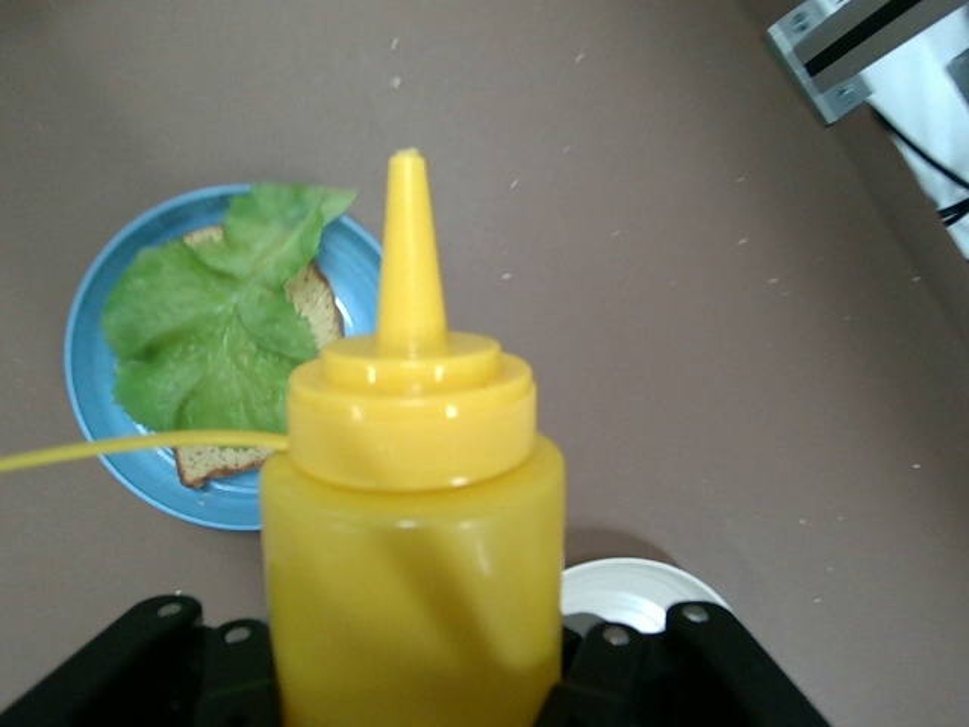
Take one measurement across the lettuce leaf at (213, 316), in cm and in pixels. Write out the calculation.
Physical size ~ 13.7 cm
Endpoints: (187, 428), (242, 195)
Size in the image = sqrt((242 - 187)**2 + (428 - 195)**2) = 239 px
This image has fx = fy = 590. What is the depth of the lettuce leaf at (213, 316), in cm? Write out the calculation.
Distance from the camera = focal length * physical size / size in the image = 590 * 13.7 / 239 = 33.8 cm
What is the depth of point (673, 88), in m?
0.404
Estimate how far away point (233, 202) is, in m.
0.330
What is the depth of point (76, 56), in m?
0.353
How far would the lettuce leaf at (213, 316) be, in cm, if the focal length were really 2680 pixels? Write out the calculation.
Distance from the camera = focal length * physical size / size in the image = 2680 * 13.7 / 239 = 153.6 cm
